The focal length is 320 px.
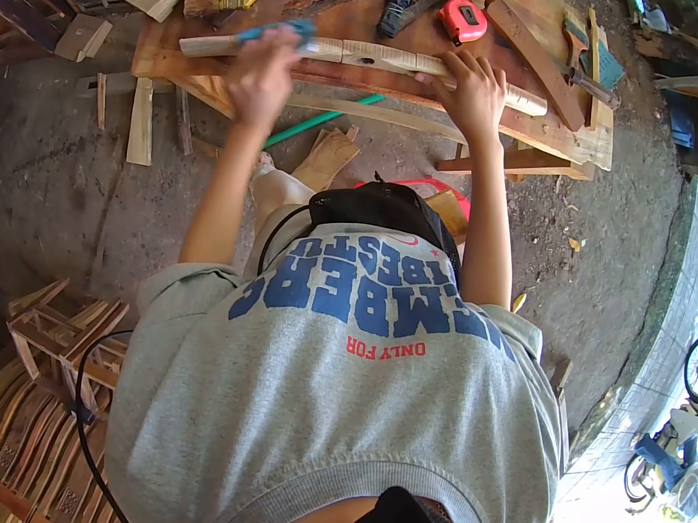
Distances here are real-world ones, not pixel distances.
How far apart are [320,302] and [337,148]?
109.9 cm

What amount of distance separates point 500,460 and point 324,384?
0.462 feet

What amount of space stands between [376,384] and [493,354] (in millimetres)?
99

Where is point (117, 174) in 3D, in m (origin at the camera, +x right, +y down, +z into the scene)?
(-1.044, -0.421, 1.141)

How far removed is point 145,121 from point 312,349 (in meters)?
1.384

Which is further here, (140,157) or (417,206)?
(140,157)

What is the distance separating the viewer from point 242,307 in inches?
8.50

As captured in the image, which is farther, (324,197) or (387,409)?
(324,197)

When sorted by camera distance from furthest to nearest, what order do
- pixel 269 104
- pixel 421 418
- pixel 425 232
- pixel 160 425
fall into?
pixel 425 232
pixel 269 104
pixel 421 418
pixel 160 425

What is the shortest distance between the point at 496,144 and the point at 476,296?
19.0cm

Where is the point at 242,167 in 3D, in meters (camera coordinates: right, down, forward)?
(-0.125, -0.115, 0.355)

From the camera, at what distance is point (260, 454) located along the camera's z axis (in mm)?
151

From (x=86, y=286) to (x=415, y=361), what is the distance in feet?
5.660

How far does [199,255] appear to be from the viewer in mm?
332

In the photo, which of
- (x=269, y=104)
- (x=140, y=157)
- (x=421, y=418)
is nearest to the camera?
(x=421, y=418)

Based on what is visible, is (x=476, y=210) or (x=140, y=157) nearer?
(x=476, y=210)

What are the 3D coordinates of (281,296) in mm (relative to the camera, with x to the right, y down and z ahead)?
(-46, 24, 213)

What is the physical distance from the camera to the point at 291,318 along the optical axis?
0.203m

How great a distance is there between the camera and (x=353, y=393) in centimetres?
19.5

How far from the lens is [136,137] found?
1.084 m

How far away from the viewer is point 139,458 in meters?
0.126

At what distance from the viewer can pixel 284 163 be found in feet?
4.034

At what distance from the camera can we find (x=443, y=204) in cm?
79.4
